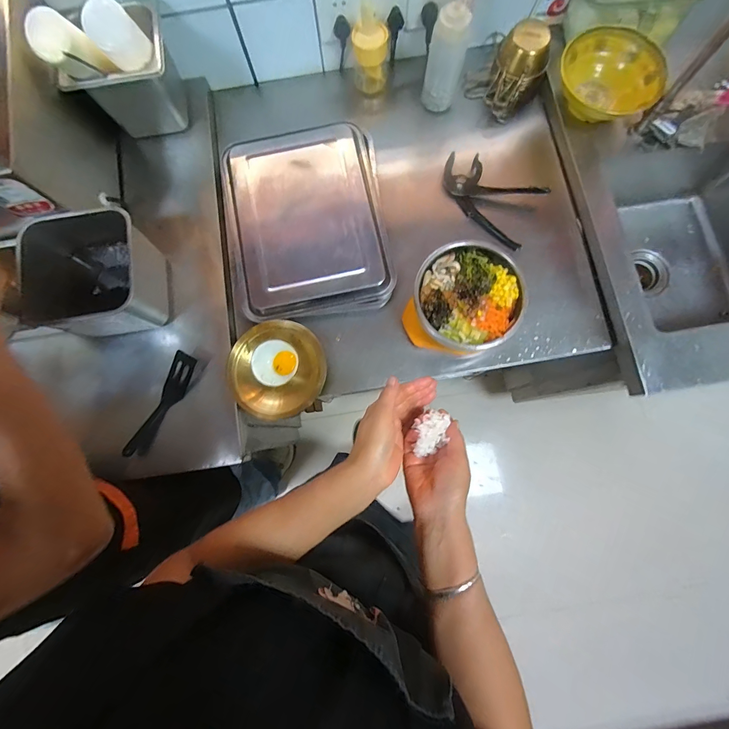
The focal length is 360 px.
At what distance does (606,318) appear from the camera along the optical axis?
2.166 ft

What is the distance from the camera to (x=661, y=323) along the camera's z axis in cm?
82.6

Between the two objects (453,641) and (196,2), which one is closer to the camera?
(453,641)

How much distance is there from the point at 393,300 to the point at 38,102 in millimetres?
612

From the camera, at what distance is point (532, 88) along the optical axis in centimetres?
73.7

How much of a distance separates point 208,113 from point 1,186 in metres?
0.410

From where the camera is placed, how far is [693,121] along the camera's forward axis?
645 millimetres

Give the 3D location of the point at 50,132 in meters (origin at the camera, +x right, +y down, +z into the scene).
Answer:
(-0.475, -0.352, 0.540)

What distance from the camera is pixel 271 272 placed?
65.6 cm

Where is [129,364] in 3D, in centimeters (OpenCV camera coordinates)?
(-44.4, 0.0, 67.2)

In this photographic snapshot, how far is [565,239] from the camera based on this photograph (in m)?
0.688

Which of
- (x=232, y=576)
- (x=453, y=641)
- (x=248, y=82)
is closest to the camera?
(x=232, y=576)

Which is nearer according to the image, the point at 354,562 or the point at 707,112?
the point at 354,562

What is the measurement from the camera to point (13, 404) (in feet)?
1.012

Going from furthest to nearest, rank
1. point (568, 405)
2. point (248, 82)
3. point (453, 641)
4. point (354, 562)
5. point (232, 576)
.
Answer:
point (568, 405) → point (248, 82) → point (354, 562) → point (453, 641) → point (232, 576)

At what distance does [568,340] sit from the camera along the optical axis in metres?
0.661

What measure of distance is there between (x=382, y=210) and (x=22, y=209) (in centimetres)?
58.4

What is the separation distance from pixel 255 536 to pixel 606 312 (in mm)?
691

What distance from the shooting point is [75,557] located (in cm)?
30.3

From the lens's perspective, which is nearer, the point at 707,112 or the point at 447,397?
the point at 707,112

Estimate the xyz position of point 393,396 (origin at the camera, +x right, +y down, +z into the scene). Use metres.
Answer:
(0.033, 0.037, 0.405)

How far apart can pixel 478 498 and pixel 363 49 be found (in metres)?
1.364

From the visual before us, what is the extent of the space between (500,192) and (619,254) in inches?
9.81
